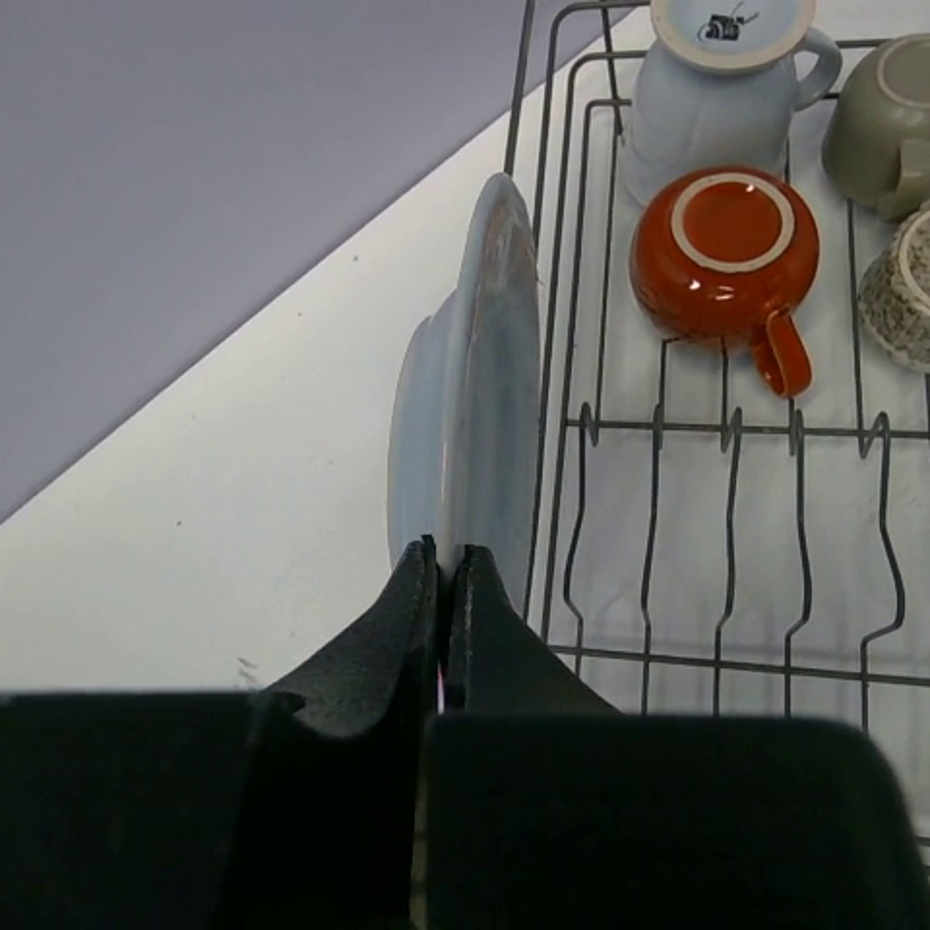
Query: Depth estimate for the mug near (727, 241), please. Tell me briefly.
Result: Relative to the camera, the mug near (727, 241) sits at a depth of 32.1 cm.
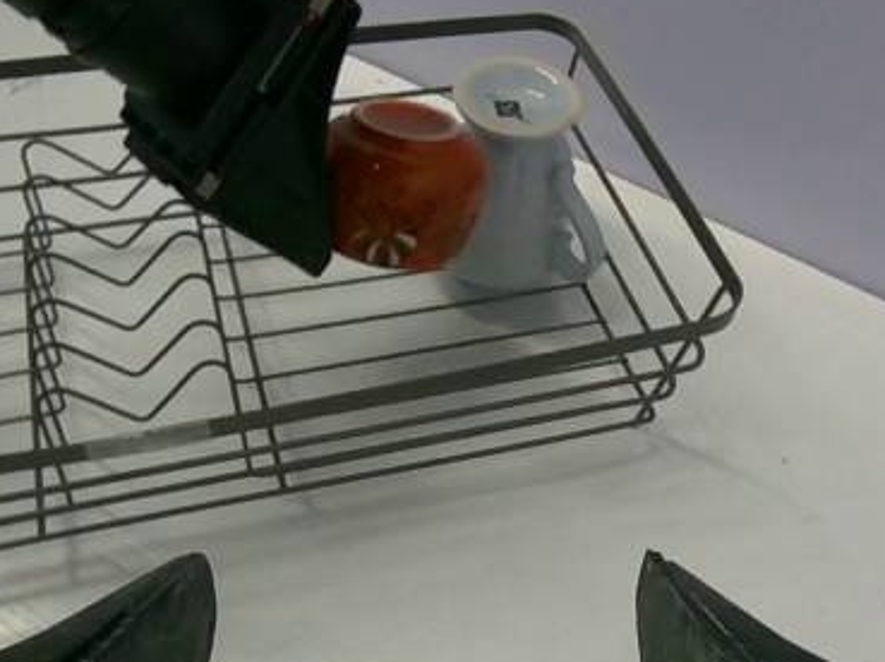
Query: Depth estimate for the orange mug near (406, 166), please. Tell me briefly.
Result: Relative to the camera, the orange mug near (406, 166) sits at a depth of 40.7 cm.
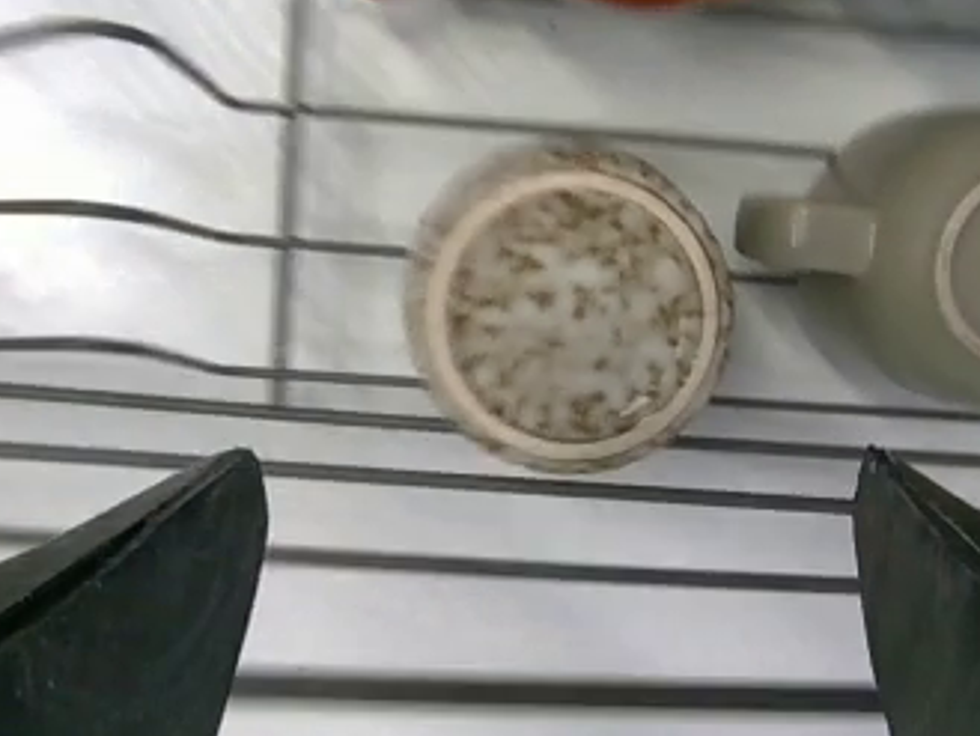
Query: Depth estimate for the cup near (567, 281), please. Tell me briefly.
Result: Relative to the camera, the cup near (567, 281) sits at a depth of 23.0 cm.
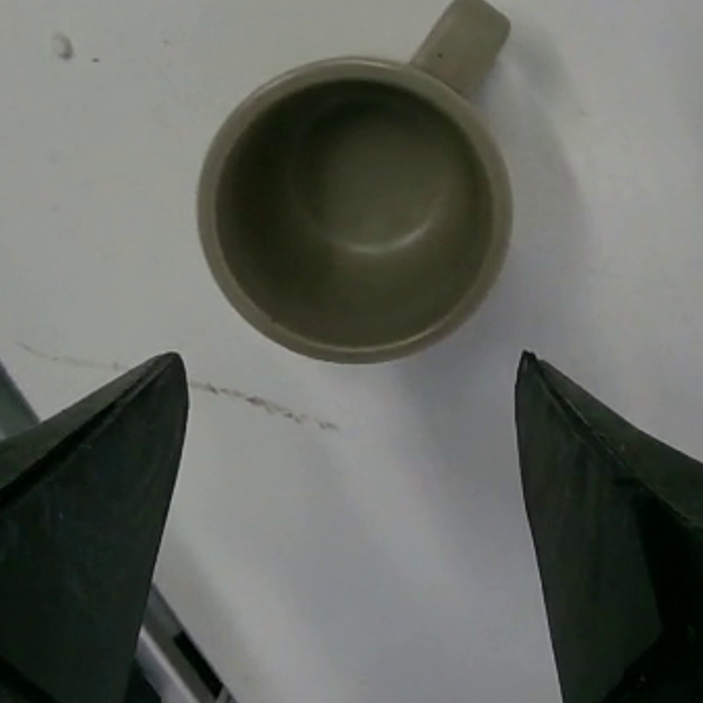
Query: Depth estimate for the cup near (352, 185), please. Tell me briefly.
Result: Relative to the camera, the cup near (352, 185) sits at a depth of 22.0 cm.
